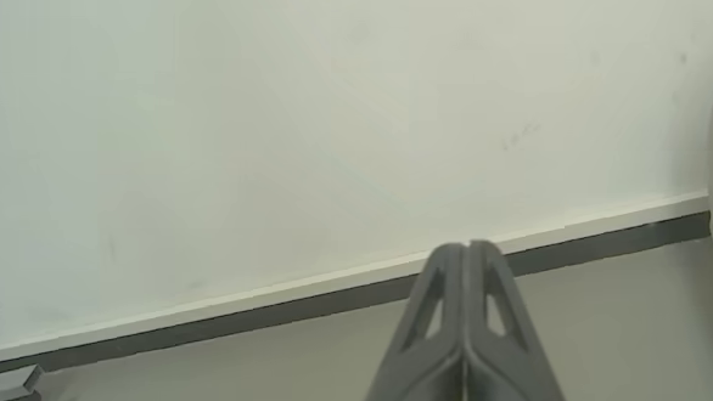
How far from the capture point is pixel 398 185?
0.731m

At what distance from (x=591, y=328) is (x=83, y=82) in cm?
63.2

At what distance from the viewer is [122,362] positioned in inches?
38.95

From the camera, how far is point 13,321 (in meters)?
0.967

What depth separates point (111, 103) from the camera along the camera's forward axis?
74.0cm

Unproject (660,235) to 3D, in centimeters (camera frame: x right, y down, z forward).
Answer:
(37.4, 4.4, 68.8)

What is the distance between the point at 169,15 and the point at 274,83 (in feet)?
0.398

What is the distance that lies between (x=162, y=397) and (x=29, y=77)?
1.450 ft

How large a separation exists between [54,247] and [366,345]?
0.430m

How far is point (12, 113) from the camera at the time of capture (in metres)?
0.771

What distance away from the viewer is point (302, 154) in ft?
2.397

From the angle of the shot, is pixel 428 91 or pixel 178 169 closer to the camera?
pixel 428 91

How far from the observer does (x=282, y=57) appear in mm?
666

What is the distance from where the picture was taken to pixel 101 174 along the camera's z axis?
0.798 meters

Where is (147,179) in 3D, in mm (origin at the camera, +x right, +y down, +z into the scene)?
(-244, -26, 788)

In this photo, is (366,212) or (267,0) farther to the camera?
(366,212)

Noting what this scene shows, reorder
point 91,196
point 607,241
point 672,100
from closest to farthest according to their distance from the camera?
point 672,100, point 607,241, point 91,196

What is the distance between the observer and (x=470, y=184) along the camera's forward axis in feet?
2.327

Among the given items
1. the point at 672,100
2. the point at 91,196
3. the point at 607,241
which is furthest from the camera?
the point at 91,196

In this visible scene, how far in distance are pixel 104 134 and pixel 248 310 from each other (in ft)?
0.988

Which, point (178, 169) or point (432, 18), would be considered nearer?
point (432, 18)

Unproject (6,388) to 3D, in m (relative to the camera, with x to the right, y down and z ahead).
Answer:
(-0.459, 0.251, 0.904)

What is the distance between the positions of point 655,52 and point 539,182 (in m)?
0.199
